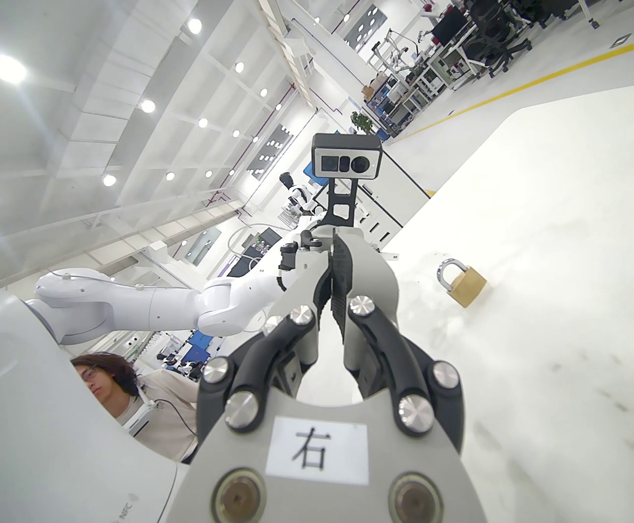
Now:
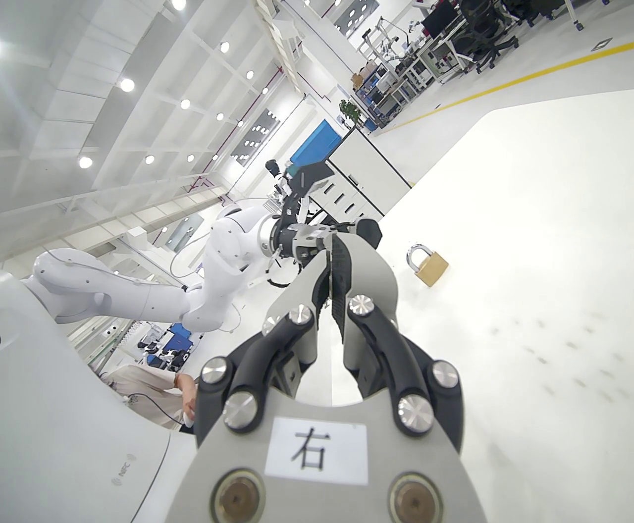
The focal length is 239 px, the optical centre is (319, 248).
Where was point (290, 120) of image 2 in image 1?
[302, 134]
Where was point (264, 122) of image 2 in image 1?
[278, 137]
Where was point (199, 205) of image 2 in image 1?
[216, 218]
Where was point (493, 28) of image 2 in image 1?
[504, 32]
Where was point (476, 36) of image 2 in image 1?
[488, 41]
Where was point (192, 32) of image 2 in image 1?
[208, 54]
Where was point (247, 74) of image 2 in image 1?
[261, 92]
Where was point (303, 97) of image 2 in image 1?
[315, 111]
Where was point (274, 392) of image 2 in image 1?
on the gripper
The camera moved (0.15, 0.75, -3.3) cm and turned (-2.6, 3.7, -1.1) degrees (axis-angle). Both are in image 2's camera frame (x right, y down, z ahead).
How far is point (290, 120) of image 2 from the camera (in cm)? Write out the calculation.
Same point in image 1: (302, 134)
Lens distortion: small
With the camera's turn undone = (302, 134) rotated by (2.6, -3.7, 1.1) degrees = (288, 119)
Parallax in x = 288 - 290 = -2 px, too small to triangulate
Estimated depth ≈ 547.9 cm
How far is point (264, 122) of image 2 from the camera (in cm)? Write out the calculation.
Same point in image 1: (278, 137)
Lens distortion: small
With the camera's turn undone = (278, 137) rotated by (2.6, -3.7, 1.1) degrees = (263, 121)
Parallax in x = 263 - 264 = -1 px, too small to triangulate
Estimated depth ≈ 561.3 cm
